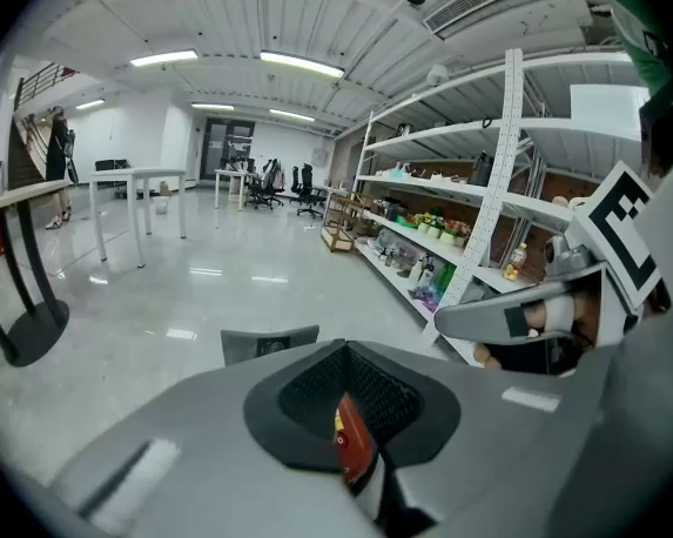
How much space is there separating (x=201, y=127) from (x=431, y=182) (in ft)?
23.895

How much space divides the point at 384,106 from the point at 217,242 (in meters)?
3.730

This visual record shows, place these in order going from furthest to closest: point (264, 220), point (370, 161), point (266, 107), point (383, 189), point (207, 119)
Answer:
1. point (207, 119)
2. point (266, 107)
3. point (264, 220)
4. point (383, 189)
5. point (370, 161)

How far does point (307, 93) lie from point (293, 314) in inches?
181.85

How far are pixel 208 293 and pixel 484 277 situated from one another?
1.653 meters

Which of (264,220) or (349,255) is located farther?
(264,220)

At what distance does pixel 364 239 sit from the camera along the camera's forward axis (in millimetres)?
2163

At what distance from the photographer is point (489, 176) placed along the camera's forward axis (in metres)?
0.721

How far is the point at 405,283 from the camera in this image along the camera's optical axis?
4.583 ft

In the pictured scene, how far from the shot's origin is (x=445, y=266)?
140.2 centimetres

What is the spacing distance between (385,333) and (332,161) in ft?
19.538

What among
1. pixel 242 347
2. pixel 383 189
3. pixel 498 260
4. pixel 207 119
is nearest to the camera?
pixel 242 347

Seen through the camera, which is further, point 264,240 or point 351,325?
point 264,240

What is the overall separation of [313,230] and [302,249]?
0.925 metres

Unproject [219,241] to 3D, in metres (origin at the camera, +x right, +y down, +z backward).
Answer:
(-1.329, -0.293, -1.774)

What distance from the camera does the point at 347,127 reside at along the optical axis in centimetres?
423.6

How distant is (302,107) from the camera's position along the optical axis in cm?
359.6

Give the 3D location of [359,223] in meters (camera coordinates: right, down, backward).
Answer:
(0.309, -0.597, -2.257)

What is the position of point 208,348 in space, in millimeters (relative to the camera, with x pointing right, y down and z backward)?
(-617, 394, -720)

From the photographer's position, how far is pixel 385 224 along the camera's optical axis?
1601mm

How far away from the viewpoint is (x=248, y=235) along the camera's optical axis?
83.10 inches

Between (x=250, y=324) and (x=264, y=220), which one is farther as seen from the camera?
(x=264, y=220)

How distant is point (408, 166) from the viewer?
1502 mm
